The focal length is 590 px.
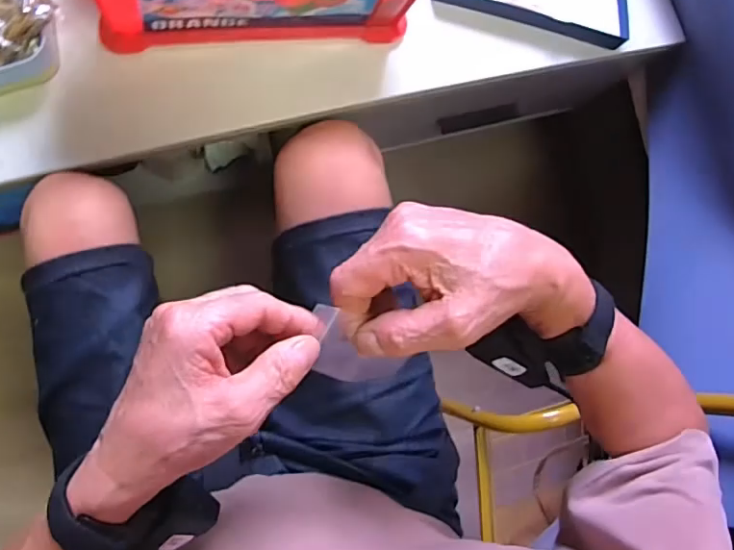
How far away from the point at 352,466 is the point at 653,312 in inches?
16.54

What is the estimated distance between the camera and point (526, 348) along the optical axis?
0.366 meters

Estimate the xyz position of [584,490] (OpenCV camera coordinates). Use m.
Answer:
(0.148, 0.146, 0.359)

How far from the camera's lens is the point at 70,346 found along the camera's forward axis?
42.4 centimetres

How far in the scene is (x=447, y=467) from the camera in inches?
20.60

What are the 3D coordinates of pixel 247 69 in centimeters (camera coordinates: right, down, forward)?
(-9.9, -17.3, 46.9)

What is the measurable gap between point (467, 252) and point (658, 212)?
0.477 m

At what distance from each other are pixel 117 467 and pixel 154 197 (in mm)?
534

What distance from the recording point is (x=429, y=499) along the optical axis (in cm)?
48.2

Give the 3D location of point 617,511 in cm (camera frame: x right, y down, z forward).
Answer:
(15.7, 14.8, 31.9)

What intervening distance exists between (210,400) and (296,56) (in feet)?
1.093

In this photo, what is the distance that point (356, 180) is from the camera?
47.3 centimetres

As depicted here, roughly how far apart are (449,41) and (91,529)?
49.1 cm

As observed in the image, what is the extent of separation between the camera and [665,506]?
0.301 m

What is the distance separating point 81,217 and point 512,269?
323 millimetres

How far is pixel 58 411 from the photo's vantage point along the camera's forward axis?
1.448 ft

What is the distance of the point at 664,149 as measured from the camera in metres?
0.639

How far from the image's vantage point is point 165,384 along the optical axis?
0.858 feet
